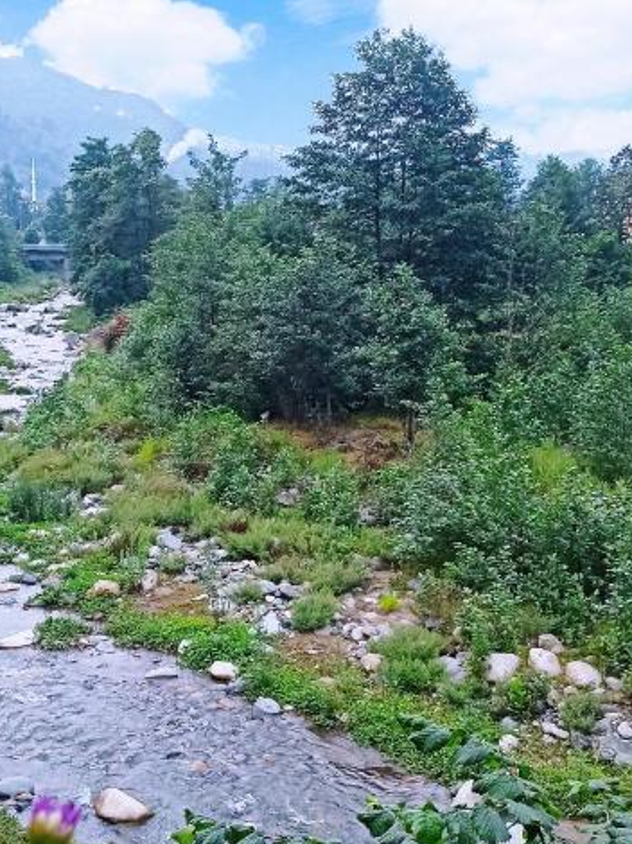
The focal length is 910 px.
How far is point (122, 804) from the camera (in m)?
5.336
